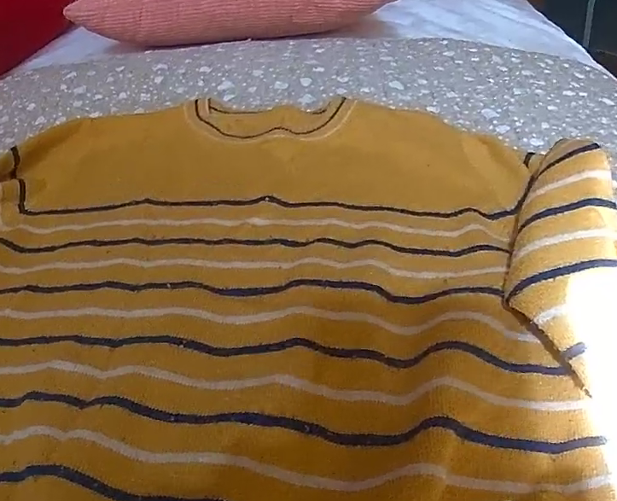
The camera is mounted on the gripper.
What's the straight distance from the point at (592, 14) over to the point at (471, 2)?
1) 95.8 inches
2) 46.3 inches

1

What margin of depth does the point at (392, 103) have over the point at (270, 387)?
1) 10.5 inches
2) 6.4 inches
3) 17.4 inches
4) 28.6 inches

1

What depth does the camera see the point at (471, 2) at?
1) 17.4 inches
2) 36.1 inches
3) 75.1 inches
4) 156.0 inches

2

Given the point at (160, 272) and the point at (592, 14), return the one closer to the camera.
1) the point at (592, 14)
2) the point at (160, 272)

2

